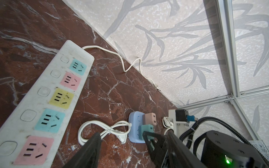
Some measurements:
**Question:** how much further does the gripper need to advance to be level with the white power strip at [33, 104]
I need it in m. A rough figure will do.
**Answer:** 0.07 meters.

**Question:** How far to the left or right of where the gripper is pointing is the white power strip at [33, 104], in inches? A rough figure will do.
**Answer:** Left 7 inches.

